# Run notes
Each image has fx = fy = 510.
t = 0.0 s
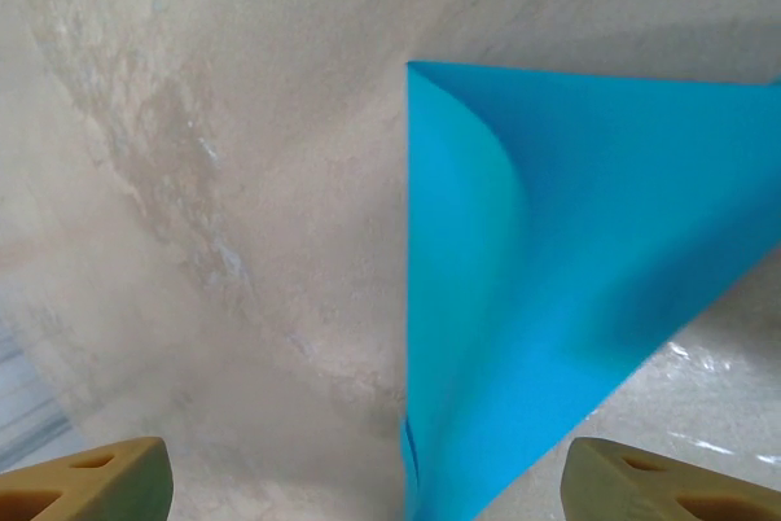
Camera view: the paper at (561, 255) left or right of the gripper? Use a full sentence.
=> To line up with the paper at (561, 255), the gripper must shift right.
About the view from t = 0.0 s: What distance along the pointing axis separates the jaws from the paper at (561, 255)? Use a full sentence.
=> The along-axis distance from the fingertips to the paper at (561, 255) works out to 1.0 inches.
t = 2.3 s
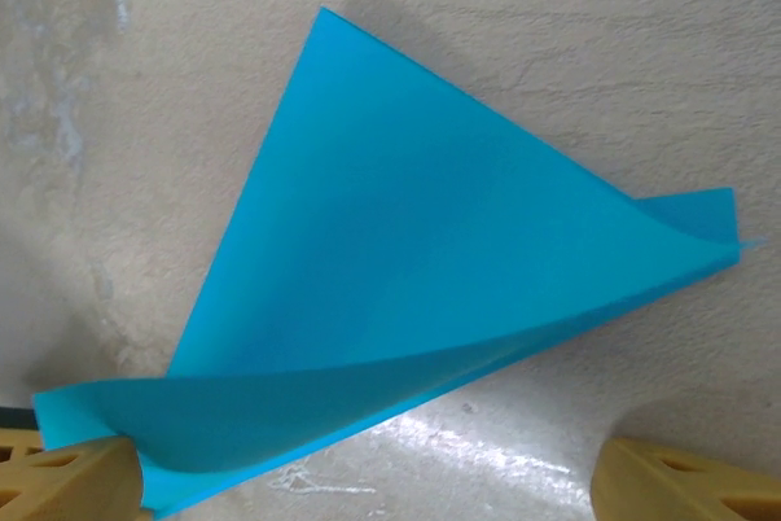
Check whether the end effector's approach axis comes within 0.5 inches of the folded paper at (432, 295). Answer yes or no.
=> No.
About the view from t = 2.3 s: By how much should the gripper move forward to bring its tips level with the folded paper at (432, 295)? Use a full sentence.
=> Moving straight along its axis, the tool tip reaches the level of the folded paper at (432, 295) after 0.7 inches.
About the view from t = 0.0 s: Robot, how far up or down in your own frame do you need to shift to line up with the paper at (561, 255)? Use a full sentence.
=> The tool-frame vertical offset from the gripper line to the paper at (561, 255) comes out to 1.2 inches up.
